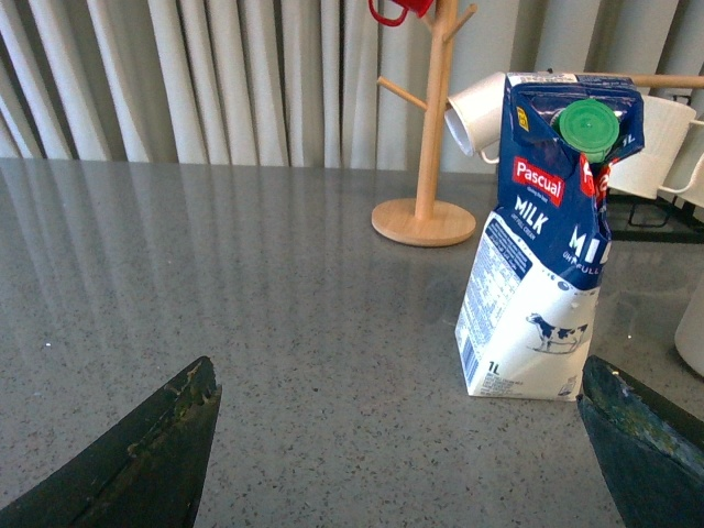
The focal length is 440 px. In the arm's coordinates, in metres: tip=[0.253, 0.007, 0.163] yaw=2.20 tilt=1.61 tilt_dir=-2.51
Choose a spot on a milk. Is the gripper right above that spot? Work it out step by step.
Milk: pixel (548, 237)
Where the gripper would land: below the image
Error right in the image ≈ 0.100 m
Error up in the image ≈ 0.140 m
Image right, in the arm's axes = (cos(yaw), sin(yaw)) = (cos(2.20), sin(2.20)) = (-0.589, 0.808)
Image up, in the arm's axes = (-sin(yaw), cos(yaw)) = (-0.808, -0.589)
Move = error right × image right + error up × image up = 0.100 × (-0.589, 0.808) + 0.140 × (-0.808, -0.589) = (-0.172, -0.002) m
New position = tip + move = (0.253, 0.007) + (-0.172, -0.002) = (0.081, 0.005) m
Length of the move = √((-0.172)² + (-0.002)²) = 0.172 m
Lined up (within 0.02 m)? 0.172 ≥ 0.02, so no
